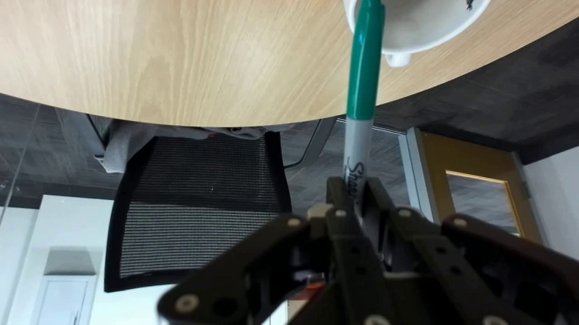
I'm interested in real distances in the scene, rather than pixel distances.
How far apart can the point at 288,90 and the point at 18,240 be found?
9.629 feet

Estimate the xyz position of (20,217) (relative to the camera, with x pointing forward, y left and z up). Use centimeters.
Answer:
(251.5, 206.1, -40.9)

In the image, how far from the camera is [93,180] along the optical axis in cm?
244.6

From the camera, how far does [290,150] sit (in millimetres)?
2424

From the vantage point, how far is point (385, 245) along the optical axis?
0.436ft

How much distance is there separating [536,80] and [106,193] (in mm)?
3020

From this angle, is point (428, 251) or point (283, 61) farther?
point (283, 61)

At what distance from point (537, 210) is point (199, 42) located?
2.739 m

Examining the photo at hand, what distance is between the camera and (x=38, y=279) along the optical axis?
2.432 m

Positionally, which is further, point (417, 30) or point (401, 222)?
point (417, 30)

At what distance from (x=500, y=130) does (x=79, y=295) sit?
10.613 feet

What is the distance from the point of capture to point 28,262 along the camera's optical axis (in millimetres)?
2440

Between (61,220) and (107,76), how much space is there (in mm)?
2753

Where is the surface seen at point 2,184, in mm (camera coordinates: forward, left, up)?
(2430, 2123, -150)

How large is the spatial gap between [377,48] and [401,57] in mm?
143

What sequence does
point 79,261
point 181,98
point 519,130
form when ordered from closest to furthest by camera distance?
point 181,98, point 519,130, point 79,261

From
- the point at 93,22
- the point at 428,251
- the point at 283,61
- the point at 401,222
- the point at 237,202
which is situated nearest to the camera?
the point at 428,251

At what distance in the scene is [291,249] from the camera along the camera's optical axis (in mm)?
113

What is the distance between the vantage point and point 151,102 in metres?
0.461

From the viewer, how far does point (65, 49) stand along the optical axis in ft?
1.192

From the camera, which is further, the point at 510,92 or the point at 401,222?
the point at 510,92

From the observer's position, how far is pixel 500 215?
399.2 cm

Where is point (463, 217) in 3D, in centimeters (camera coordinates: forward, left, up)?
(12.2, -6.3, -2.0)
